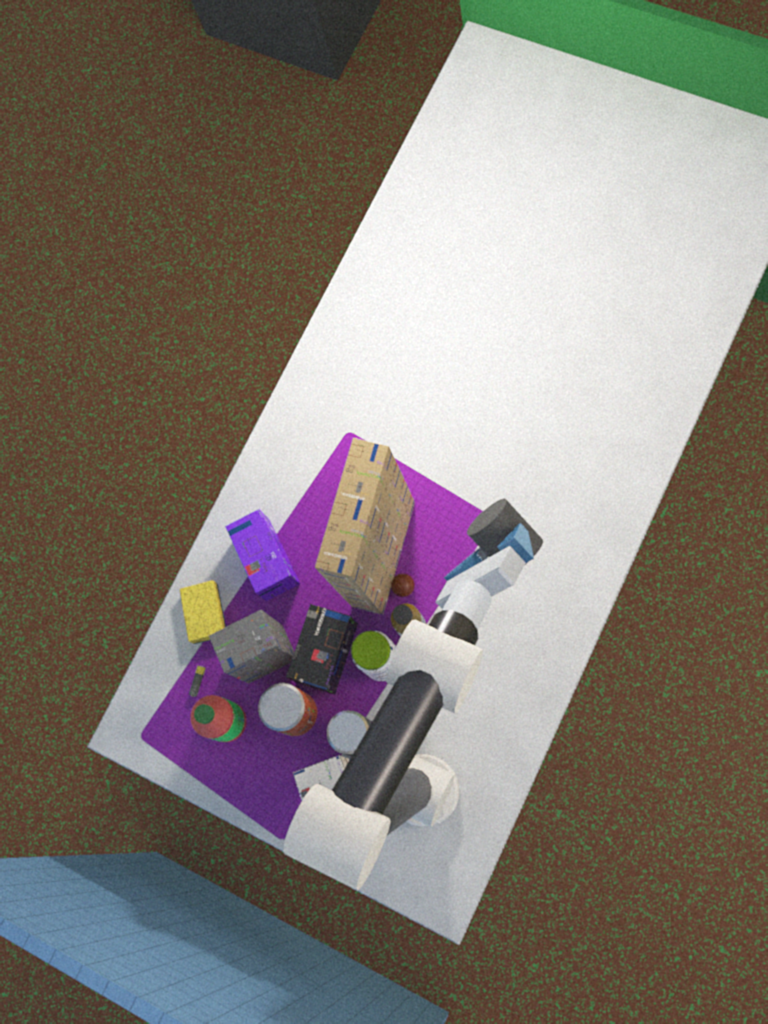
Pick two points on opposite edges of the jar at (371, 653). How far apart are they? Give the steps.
Real size ≈ 6.5 cm
Edges: (366, 673), (377, 632)
Size in the image = sqrt((377 - 366)^2 + (673 - 632)^2) = 42 px
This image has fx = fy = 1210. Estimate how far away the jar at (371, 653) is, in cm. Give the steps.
Distance = focal length * real size / size in the image = 1210 * 6.5 / 42 = 187.3 cm
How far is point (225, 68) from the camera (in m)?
3.144
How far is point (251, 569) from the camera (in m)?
1.989
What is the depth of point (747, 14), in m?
2.963
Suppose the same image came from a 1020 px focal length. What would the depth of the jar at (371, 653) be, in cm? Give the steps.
Distance = focal length * real size / size in the image = 1020 * 6.5 / 42 = 157.9 cm
